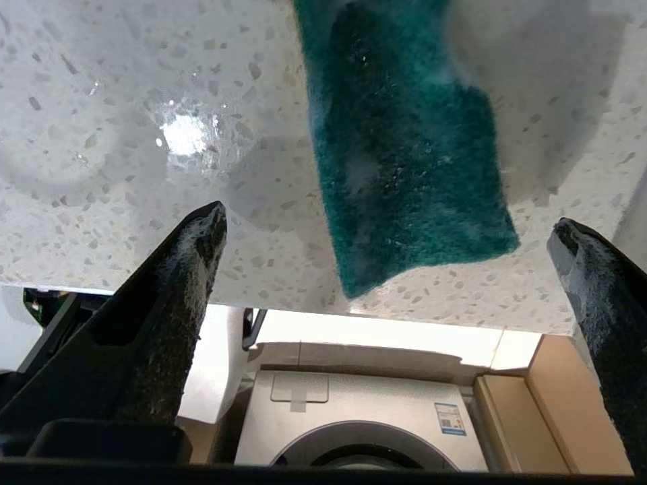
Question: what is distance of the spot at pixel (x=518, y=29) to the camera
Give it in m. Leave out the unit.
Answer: 0.114

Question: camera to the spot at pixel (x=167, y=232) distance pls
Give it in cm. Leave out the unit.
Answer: 14.8

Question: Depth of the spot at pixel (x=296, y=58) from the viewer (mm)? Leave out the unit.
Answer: 121

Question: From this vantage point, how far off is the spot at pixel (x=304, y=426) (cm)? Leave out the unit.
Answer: 107.8

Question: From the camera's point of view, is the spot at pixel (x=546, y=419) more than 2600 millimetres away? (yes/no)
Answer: no

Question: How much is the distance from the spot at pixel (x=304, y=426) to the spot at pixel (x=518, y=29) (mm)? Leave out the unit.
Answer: 1097

